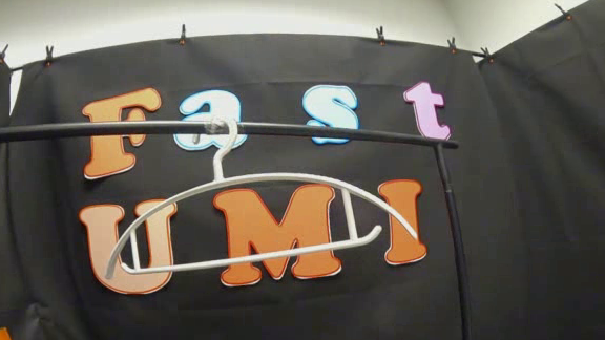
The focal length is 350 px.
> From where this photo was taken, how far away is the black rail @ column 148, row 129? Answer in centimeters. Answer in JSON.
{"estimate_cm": 37.3}
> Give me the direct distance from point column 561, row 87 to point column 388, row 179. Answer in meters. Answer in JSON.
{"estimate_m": 0.902}
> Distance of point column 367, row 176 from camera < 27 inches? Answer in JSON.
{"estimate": false}
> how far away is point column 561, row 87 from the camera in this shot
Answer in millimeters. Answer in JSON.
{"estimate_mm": 1061}
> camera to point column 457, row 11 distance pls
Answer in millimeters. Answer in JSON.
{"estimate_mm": 2239}
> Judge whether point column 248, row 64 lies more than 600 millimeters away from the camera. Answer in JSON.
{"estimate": true}
